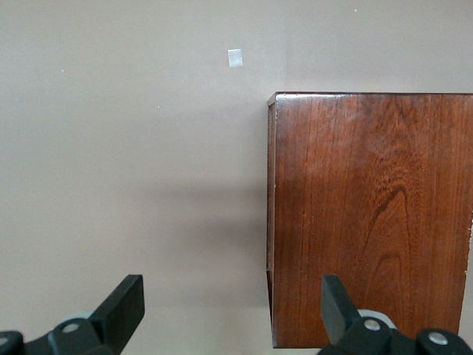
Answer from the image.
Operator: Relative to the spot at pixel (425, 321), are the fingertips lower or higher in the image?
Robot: Higher
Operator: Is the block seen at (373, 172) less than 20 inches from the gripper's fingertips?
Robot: Yes
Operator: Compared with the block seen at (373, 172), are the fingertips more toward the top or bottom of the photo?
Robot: Bottom
